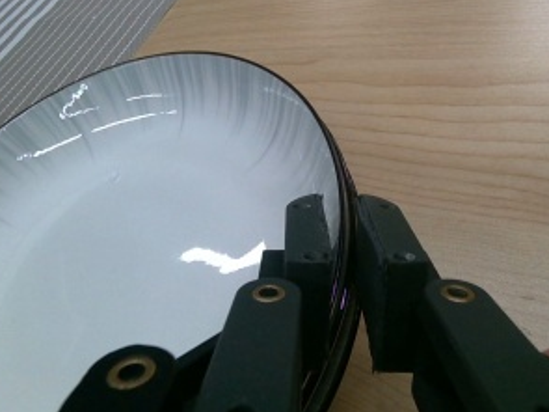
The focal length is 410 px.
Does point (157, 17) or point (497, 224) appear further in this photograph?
point (157, 17)

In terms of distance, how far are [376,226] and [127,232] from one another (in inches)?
4.66

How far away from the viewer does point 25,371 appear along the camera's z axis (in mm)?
140

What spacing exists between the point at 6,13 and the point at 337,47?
1.221 feet

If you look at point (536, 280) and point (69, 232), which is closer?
point (536, 280)

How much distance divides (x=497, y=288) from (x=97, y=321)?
0.449 ft

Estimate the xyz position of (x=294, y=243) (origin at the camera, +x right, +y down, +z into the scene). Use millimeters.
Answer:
(4, 7, 78)

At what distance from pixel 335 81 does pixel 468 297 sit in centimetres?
16.0

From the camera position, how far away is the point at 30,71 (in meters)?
0.33

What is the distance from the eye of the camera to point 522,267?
0.416ft

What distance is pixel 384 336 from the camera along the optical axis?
73 millimetres

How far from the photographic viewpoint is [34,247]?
18.1 cm

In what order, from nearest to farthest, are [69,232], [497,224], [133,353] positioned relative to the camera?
[133,353], [497,224], [69,232]

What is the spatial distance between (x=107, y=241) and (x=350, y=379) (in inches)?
4.32

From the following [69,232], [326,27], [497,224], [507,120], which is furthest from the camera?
[326,27]

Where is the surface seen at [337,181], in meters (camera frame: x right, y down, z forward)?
(0.016, -0.006, 0.098)

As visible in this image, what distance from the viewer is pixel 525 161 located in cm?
14.6

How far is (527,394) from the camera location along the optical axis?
0.151 feet

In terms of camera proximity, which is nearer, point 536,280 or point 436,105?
point 536,280

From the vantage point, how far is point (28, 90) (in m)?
0.31

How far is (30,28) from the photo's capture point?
1.237 ft

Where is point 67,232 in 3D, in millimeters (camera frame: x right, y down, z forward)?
(-88, 11, 179)

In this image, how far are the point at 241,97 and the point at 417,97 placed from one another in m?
0.08
